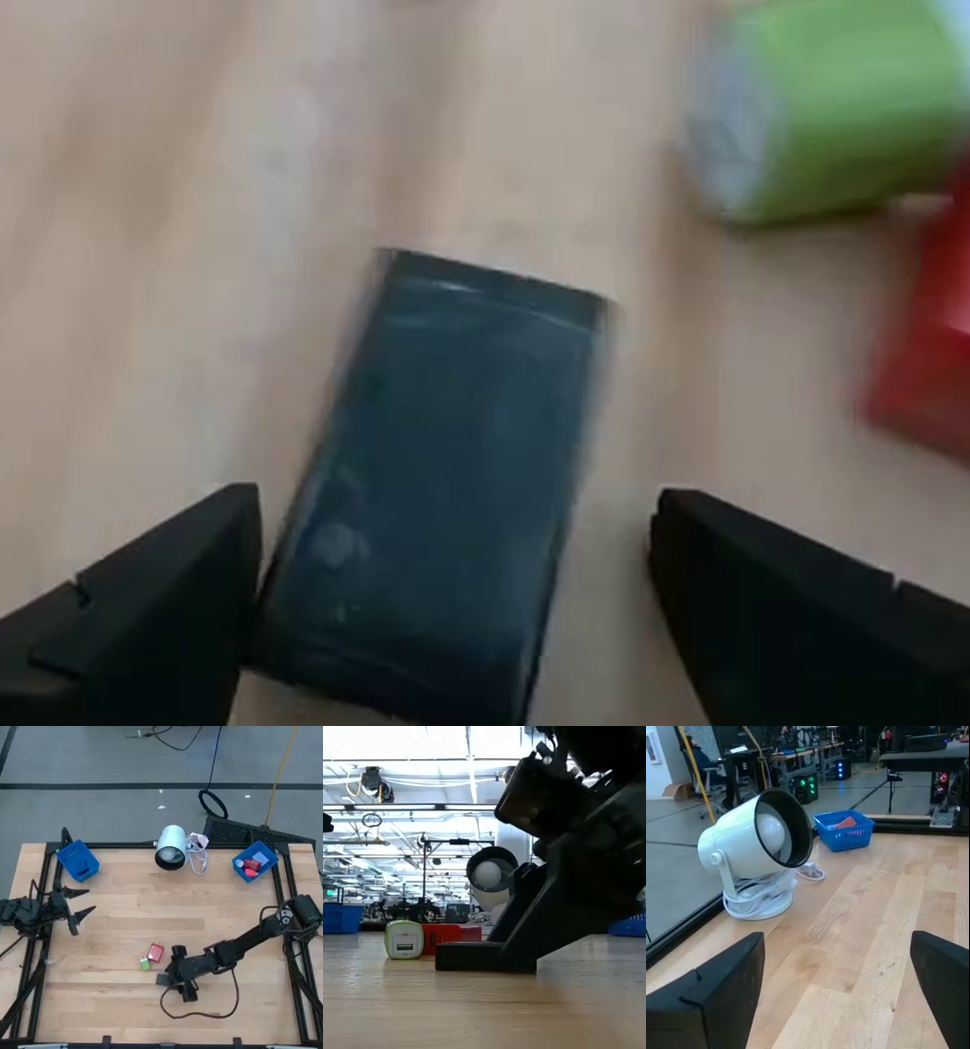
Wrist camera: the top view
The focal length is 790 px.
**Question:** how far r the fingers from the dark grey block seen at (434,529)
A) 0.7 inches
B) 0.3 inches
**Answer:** A)

